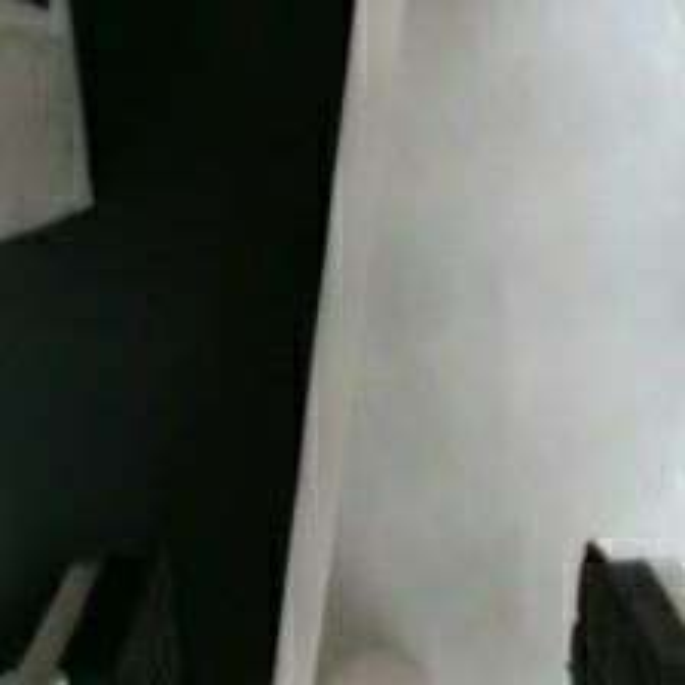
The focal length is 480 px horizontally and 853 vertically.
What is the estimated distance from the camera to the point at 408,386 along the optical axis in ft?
0.345

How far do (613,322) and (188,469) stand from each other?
9.5 cm

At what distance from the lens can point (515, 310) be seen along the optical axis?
103 millimetres

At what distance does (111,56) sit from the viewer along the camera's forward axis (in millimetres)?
99

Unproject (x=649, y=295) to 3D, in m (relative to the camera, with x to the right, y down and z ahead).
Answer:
(0.064, -0.005, 0.102)

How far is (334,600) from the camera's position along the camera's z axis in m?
0.112

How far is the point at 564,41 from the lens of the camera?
0.096 metres

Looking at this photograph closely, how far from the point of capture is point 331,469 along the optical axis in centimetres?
10.9

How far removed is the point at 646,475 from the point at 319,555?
0.240ft

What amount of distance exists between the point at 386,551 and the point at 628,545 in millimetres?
54

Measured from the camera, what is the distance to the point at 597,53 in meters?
0.096

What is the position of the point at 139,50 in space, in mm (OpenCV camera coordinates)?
(-42, -33, 99)

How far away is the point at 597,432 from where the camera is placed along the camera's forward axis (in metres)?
0.106

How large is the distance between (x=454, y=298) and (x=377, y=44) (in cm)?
3.3

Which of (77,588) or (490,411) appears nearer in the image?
(77,588)

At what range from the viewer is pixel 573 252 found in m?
0.101

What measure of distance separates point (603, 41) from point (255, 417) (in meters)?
0.084

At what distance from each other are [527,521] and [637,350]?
3.1 centimetres

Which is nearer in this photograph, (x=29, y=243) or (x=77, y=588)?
(x=77, y=588)

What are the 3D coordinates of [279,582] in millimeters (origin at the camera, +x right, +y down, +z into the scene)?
(-16, 32, 114)
